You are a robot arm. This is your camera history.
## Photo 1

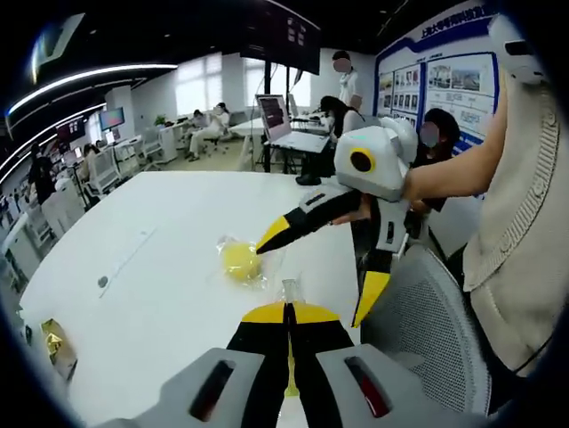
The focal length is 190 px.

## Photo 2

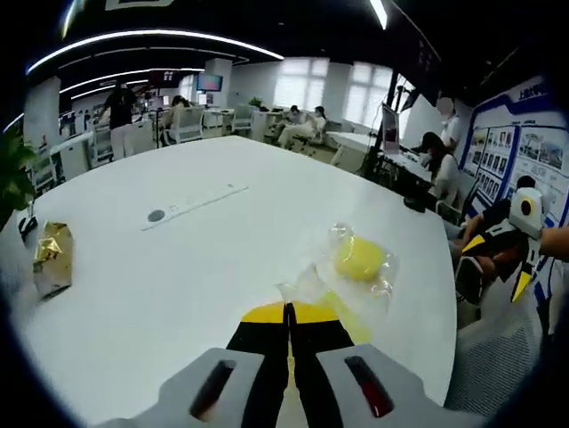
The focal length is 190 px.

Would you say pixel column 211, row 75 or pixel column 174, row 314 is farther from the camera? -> pixel column 211, row 75
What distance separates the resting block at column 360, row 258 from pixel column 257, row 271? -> 15.6 cm
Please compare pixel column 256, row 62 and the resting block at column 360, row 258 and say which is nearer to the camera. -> the resting block at column 360, row 258
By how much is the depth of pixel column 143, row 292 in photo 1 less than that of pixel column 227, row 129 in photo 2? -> 339.0 cm
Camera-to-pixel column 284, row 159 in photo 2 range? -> 74.4 cm
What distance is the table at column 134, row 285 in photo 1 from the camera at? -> 30.2 cm
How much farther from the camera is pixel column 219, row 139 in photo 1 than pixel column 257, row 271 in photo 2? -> 354.0 cm
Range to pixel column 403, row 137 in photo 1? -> 14.3 cm
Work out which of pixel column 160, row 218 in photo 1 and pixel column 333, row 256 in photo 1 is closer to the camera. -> pixel column 333, row 256 in photo 1
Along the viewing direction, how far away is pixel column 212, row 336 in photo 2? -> 16.8 cm
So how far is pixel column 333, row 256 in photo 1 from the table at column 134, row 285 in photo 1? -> 48.1 cm
